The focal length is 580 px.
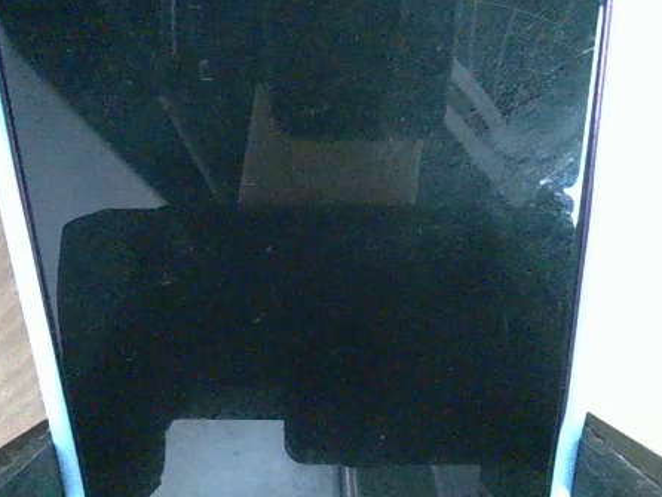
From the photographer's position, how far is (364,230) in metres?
0.07

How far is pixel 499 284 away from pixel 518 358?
0.01m

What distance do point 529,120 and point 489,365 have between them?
0.03 m

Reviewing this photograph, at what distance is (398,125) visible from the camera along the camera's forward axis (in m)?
0.07

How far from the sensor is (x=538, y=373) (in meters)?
0.08

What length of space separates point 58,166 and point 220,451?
0.04 meters

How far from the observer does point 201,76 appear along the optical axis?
0.218 ft

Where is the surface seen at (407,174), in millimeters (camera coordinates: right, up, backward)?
(9, 9, -70)

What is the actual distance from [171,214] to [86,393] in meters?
0.03

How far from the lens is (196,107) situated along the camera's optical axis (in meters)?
0.07

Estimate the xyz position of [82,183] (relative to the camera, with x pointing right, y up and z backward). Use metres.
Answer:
(-0.030, 0.008, -0.069)

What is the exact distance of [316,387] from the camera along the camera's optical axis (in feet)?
0.26

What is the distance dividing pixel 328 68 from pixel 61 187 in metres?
0.04

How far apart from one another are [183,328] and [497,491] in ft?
0.16

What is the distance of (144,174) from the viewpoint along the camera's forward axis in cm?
6.9

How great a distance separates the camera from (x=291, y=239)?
0.07 meters

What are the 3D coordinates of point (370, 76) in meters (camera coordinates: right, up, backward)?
(0.004, 0.020, -0.067)

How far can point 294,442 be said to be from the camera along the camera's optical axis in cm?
8.0
